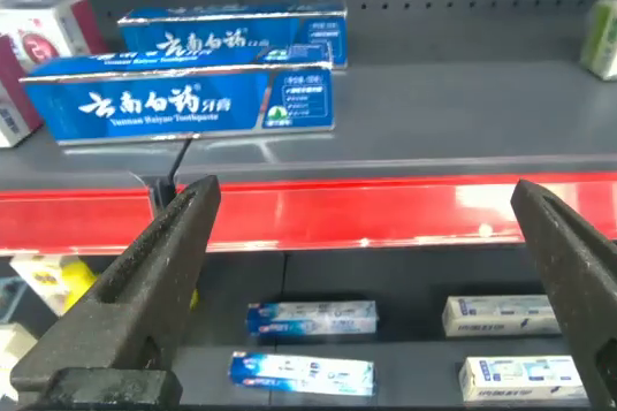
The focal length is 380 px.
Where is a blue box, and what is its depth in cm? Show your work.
Location: (147, 96)
Edges: (32, 101), (330, 86)
Apparent size = √((330 - 32)² + (101 - 86)²) = 298 px
True size ≈ 18.0 cm
Distance = focal length · true size / apparent size = 380 · 18.0 / 298 = 23.0 cm
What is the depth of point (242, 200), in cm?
21.2
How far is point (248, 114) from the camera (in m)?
0.234
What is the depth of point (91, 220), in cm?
21.5
